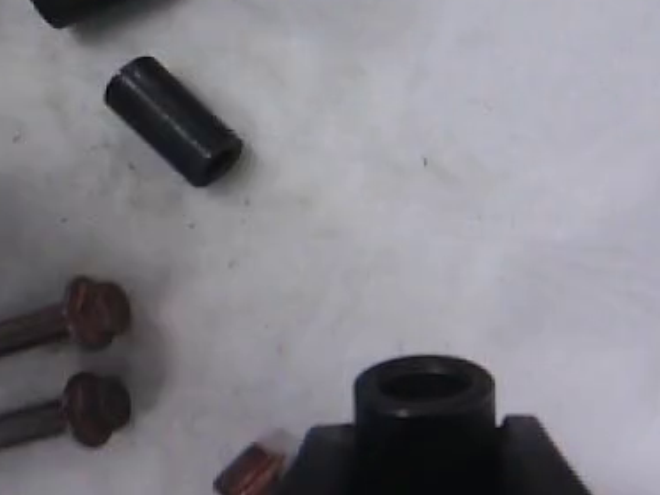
Q1. Which one is deeper in the image, the spot at pixel (235,384) or the spot at pixel (573,476)? Format: JSON
A1. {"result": "spot at pixel (235,384)"}

Q2. Distance between the spot at pixel (178,176) and the spot at pixel (212,100) please
(Unit: cm) Format: JSON
A2. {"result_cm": 2.2}

Q3. How far is the spot at pixel (212,100) from me, looking through this camera (cm)? Format: JSON
A3. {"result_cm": 23.5}

Q4. Distance of the spot at pixel (547,254) relative to the spot at pixel (235,384) (cm)? Format: JSON
A4. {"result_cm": 9.0}

Q5. What's the z-distance of the spot at pixel (178,176) from the camera (cm)? Format: JSON
A5. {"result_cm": 23.8}

